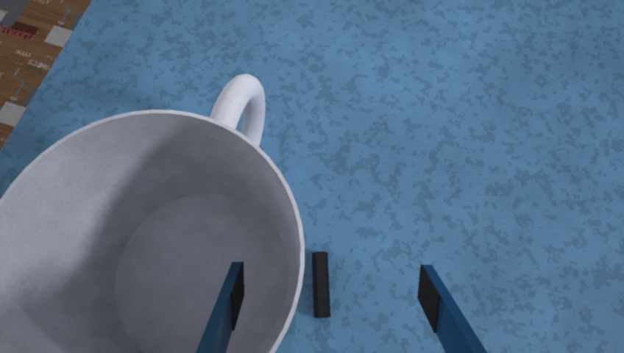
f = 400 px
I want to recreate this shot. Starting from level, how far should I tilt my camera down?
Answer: ~72°
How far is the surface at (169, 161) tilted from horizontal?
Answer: ~87°
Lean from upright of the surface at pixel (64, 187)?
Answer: ~1°
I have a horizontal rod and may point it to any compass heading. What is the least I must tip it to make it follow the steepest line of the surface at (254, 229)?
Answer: ~0°
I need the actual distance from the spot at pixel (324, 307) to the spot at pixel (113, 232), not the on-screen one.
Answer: ~101 millimetres
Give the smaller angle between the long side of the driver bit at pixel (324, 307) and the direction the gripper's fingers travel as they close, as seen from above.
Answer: ~87°
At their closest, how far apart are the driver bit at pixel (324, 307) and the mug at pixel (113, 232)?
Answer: ~10 millimetres
